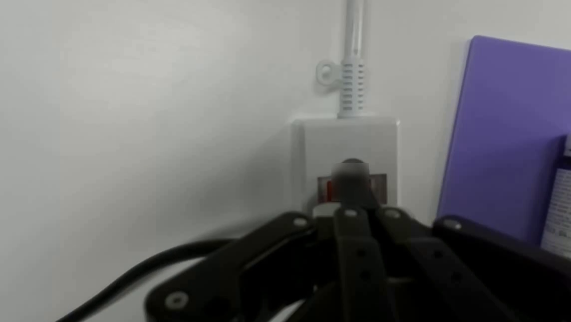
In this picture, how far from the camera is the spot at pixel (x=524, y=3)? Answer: 20.8 cm
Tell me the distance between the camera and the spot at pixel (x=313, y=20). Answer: 20.2 cm
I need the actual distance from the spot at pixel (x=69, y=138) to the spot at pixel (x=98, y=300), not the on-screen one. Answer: 9.4 cm
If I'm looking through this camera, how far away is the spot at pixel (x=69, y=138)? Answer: 20.0 cm
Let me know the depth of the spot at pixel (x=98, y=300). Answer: 21.1 cm
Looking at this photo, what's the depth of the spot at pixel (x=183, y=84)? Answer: 20.1 cm
